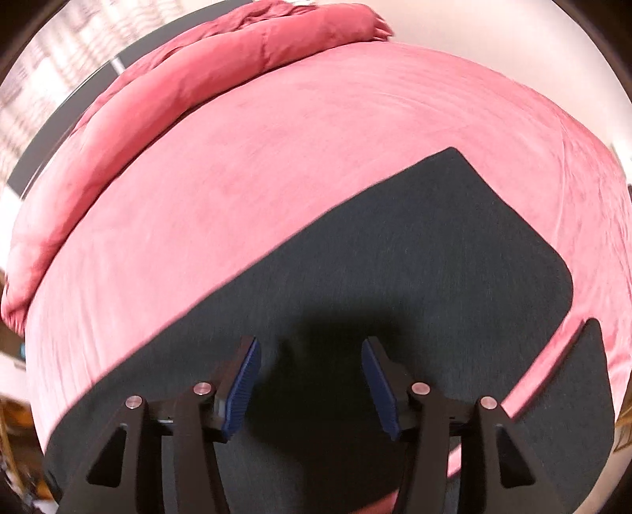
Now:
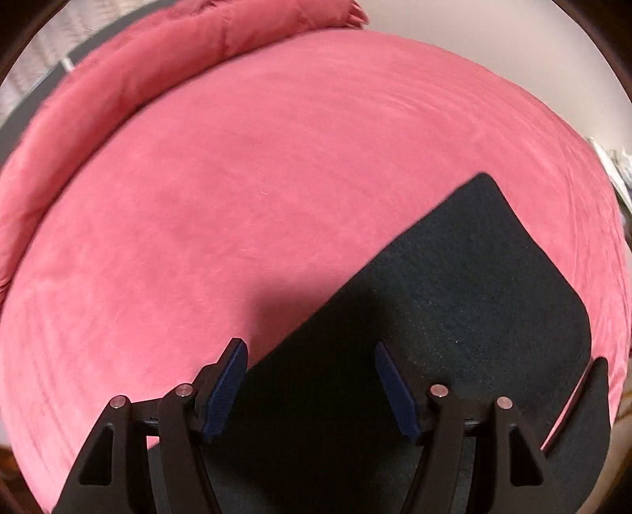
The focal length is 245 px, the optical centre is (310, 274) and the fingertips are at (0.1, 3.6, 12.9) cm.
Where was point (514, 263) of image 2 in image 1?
[477, 213]
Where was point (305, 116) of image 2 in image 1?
[322, 115]
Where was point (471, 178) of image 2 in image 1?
[440, 151]
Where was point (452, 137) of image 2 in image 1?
[438, 126]
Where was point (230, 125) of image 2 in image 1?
[266, 121]
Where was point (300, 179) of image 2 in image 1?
[311, 156]
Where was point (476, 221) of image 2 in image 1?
[441, 179]
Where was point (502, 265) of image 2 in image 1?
[464, 213]
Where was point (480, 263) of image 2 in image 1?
[442, 209]
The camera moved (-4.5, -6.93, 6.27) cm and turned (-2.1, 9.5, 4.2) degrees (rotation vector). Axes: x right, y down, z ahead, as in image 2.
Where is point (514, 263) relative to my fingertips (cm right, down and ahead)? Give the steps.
Same point in image 1: (477, 213)
Lens distortion: too large to triangulate
Estimated depth ≈ 14.5 cm
Right of the camera ≈ 16.4 cm
Down from the camera ≈ -0.9 cm
From the fingertips = (right, down, depth) − fingertips = (16.4, -0.9, 14.5) − (0.1, 3.6, 12.9) = (16.3, -4.5, 1.6) cm
Would the fingertips close on that exact spot? no
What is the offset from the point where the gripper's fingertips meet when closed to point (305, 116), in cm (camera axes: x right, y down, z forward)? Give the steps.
Same point in image 1: (322, 115)
Lens distortion: large, but it has little effect on this depth
Corrected for the turn = (322, 115) rotated by (2.1, -9.5, -4.2) degrees = (269, 101)
Parallax in x = 269 − 305 = -36 px
Pixels from centre = 269 − 310 = -41 px
Depth = (focal length × move right − pixels from centre × move ahead) / parallax = (245 × (-4.5) − (-41) × 6.27) / (-36) = (-1102.5 − (-257.07)) / (-36) = -845.43 / (-36) = 23.5 cm
Right of the camera ≈ -0.6 cm
Down from the camera ≈ -17.9 cm
From the fingertips = (right, down, depth) − fingertips = (-0.6, -17.9, 23.5) − (0.1, 3.6, 12.9) = (-0.7, -21.5, 10.6) cm
Would the fingertips close on that exact spot? no
